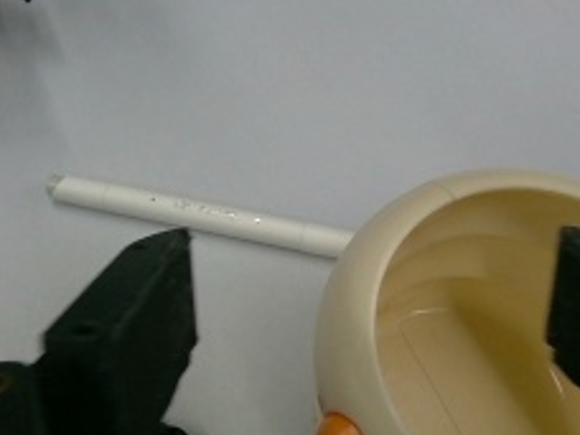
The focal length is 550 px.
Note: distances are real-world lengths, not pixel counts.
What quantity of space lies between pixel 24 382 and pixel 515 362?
0.635 ft

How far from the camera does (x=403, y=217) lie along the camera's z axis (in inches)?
5.43

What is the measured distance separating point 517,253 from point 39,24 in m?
0.29

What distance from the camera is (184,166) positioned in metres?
0.27

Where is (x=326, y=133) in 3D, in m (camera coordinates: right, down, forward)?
(0.019, -0.042, 0.275)

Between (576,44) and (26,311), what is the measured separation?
30.8 centimetres

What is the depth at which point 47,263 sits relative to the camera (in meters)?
0.25

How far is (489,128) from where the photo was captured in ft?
0.90

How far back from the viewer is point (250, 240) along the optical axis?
0.24m

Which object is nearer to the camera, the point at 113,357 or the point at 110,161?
the point at 113,357

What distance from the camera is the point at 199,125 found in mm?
281

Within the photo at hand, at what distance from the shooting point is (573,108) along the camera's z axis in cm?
27.7

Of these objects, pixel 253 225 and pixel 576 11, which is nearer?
pixel 253 225

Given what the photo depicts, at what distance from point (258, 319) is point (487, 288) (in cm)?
9.4

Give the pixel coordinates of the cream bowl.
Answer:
[446,303]

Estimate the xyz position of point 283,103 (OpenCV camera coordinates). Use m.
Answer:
(-0.003, -0.059, 0.286)

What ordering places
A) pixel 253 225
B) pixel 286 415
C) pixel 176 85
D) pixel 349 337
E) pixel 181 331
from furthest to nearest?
pixel 176 85 → pixel 253 225 → pixel 286 415 → pixel 349 337 → pixel 181 331

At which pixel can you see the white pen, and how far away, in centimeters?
[202, 214], 24.8 centimeters

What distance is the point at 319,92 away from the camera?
11.37 inches
